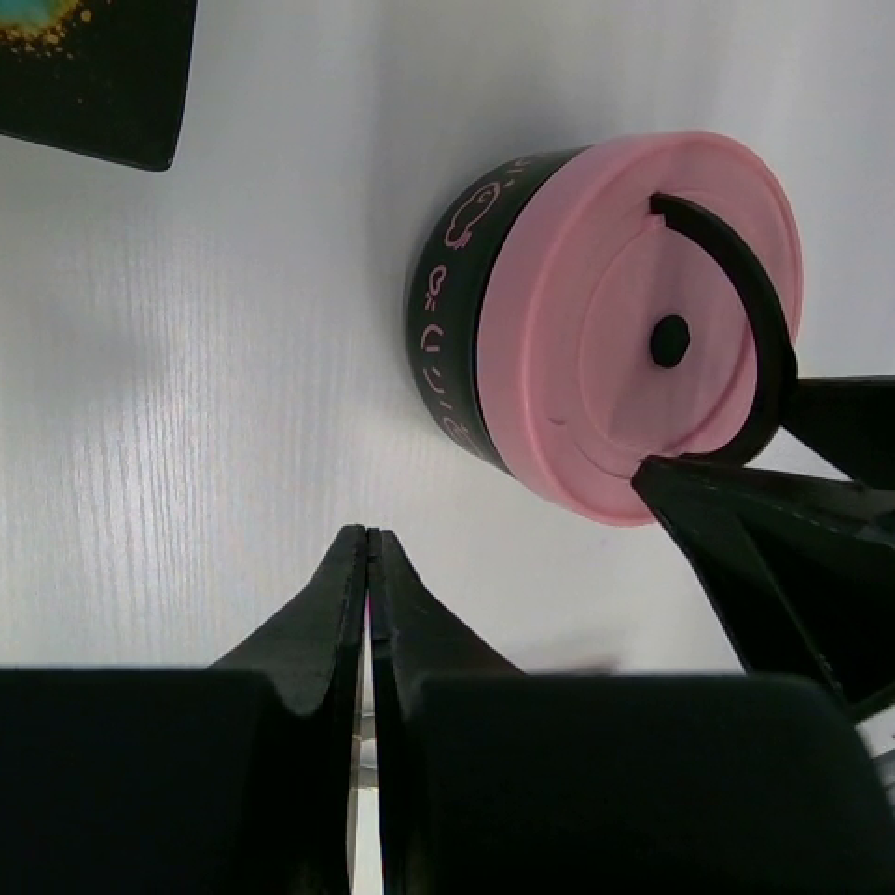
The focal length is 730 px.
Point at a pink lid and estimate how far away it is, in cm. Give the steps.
Pixel: (578, 401)
Opposite edges: (531, 487), (735, 142)
Span in pixels = √((735 - 531)² + (487 - 142)²) = 401 px
True span ≈ 11.9 cm
Depth = focal length × true span / span in pixels = 730 × 11.9 / 401 = 21.7 cm
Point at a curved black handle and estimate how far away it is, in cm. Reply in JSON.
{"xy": [687, 219], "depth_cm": 20.6}
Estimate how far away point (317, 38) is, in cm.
22.1
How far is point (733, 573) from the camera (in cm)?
18.4
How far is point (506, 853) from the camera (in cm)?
2.9
